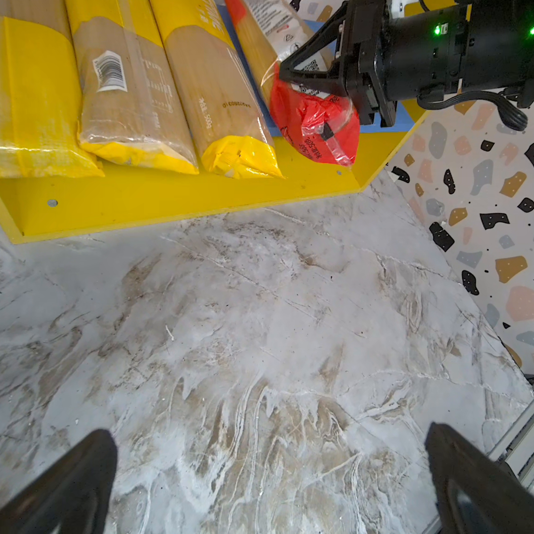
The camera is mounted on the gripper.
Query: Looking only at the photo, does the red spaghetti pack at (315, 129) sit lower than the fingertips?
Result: No.
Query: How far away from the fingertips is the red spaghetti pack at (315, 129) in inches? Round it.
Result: Approx. 11 inches.
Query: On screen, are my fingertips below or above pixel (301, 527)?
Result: Above.
